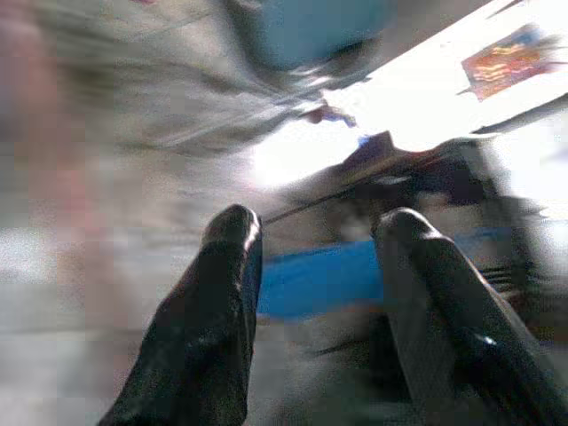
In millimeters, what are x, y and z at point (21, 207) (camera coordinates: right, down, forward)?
(-622, -4, 856)

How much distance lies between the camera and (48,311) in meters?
0.84

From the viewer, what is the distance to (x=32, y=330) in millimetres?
808

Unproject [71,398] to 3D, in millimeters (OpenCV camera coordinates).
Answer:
(-484, 432, 824)

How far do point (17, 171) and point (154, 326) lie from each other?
1027 mm

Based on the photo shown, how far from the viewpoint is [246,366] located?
69mm

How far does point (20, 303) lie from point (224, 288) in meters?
0.96

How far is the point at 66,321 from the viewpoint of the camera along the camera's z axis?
33.70 inches

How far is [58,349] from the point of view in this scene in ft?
2.73

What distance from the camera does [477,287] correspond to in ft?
0.21

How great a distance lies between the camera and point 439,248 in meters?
0.07

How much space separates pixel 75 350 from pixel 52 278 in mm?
179

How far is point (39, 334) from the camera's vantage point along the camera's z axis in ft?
2.67

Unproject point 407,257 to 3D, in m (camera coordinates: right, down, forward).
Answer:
(0.025, 0.010, 0.074)

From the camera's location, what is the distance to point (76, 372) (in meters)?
0.84
